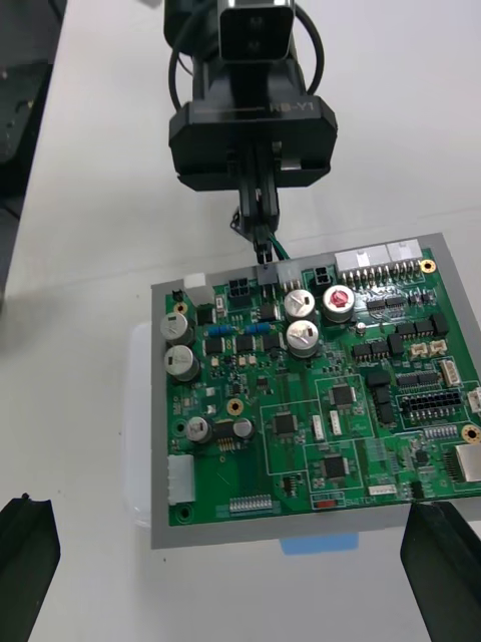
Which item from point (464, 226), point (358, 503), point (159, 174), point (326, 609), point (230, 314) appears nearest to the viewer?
point (358, 503)

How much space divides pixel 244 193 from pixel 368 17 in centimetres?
55.0

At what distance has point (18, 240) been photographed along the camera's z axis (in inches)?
21.22

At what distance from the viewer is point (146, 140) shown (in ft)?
1.891

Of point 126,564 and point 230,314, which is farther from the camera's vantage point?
point 126,564

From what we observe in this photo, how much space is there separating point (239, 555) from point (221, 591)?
0.030m

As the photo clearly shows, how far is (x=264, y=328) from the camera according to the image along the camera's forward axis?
23.7 cm

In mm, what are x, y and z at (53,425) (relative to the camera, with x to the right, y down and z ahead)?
(-188, 108, 407)

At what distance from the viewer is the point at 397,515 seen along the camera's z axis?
18.7 centimetres

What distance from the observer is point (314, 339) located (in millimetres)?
215

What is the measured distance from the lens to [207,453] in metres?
0.217

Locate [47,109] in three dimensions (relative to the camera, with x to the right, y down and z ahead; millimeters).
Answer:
(-320, -363, 667)

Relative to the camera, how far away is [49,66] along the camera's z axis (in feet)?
5.950

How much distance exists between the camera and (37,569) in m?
0.084

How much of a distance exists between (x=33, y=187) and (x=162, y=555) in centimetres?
52.9

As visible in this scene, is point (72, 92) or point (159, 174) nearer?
point (159, 174)

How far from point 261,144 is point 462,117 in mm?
357

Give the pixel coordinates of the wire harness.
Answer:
(267, 263)
